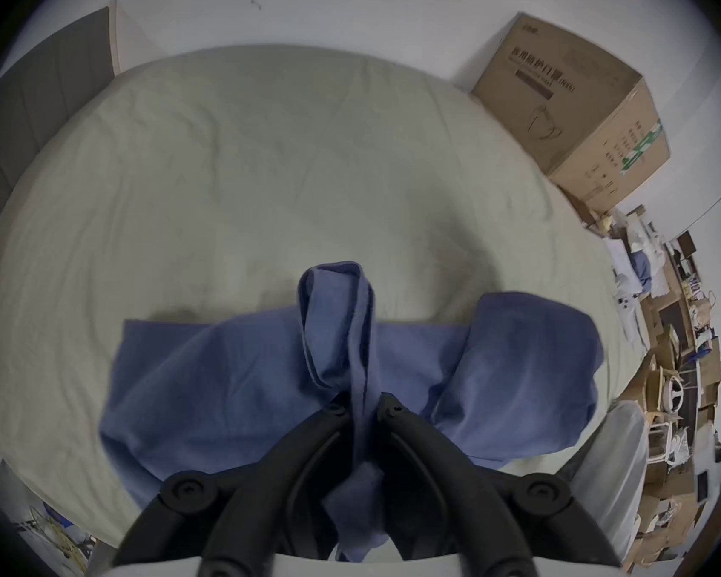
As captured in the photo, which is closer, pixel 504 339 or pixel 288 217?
pixel 504 339

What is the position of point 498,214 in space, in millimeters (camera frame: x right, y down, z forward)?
(208, -112, 317)

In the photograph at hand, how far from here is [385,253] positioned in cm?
22.3

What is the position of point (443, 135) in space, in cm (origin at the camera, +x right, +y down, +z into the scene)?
(15.5, -29.2, 38.4)

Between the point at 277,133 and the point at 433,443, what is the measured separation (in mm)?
345

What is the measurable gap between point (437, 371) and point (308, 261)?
0.134 metres

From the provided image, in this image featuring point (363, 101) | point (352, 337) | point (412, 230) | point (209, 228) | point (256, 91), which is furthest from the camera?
point (363, 101)

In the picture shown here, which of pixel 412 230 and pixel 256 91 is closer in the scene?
pixel 412 230

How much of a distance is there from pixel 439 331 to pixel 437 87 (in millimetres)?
833

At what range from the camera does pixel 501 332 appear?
0.538 feet

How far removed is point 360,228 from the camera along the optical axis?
228 mm

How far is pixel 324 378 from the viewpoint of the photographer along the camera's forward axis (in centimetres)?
11.1

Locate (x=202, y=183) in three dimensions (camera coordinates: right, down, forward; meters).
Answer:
(-0.163, -0.108, 0.201)

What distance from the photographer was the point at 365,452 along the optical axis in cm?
8.5

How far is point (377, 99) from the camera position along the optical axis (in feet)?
1.267

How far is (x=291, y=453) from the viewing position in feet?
0.201

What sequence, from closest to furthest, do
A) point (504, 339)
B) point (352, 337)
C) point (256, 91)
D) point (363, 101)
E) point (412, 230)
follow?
1. point (352, 337)
2. point (504, 339)
3. point (412, 230)
4. point (256, 91)
5. point (363, 101)

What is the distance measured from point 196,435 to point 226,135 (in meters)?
0.323

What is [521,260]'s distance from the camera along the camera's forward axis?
11.33 inches

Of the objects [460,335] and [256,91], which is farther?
[256,91]

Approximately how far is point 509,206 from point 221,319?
427 mm

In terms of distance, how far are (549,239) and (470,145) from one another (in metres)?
0.243

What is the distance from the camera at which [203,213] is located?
0.618 ft
